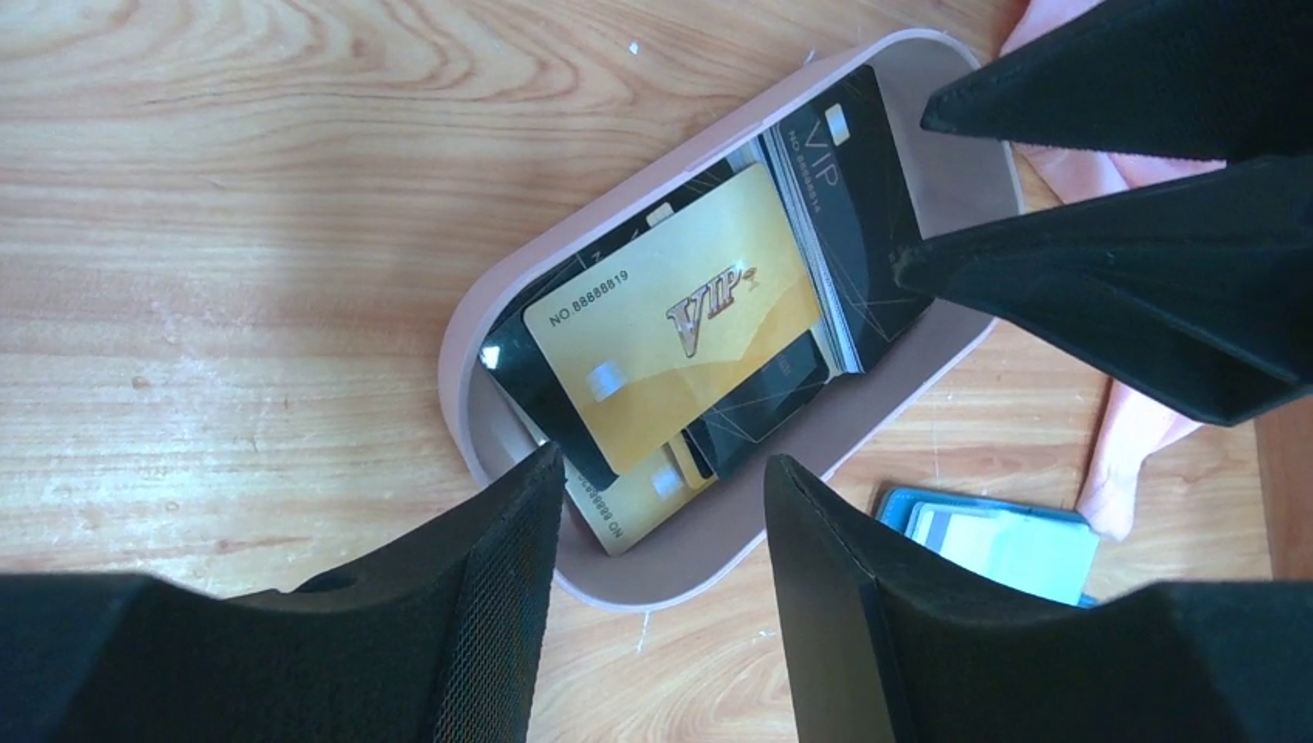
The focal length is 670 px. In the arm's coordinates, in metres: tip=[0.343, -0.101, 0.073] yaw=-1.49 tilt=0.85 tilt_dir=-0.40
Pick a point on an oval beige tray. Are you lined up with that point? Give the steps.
Oval beige tray: pixel (959, 169)
Spot straight below the gripper: (604, 429)
Gap right in the image ≈ 0.137 m
Gap up in the image ≈ 0.081 m
Image right, in the arm's axes = (cos(yaw), sin(yaw)) = (cos(-1.49), sin(-1.49)) = (0.081, -0.997)
Image up, in the arm's axes = (-sin(yaw), cos(yaw)) = (0.997, 0.081)
Move = gap right · image right + gap up · image up = 0.137 · (0.081, -0.997) + 0.081 · (0.997, 0.081) = (0.092, -0.130) m
Target = tip + move = (0.343, -0.101) + (0.092, -0.130) = (0.435, -0.231) m
Distance to move = √(0.092² + (-0.130)²) = 0.159 m
Lined up (within 0.02 m)? 0.159 ≥ 0.02, so no
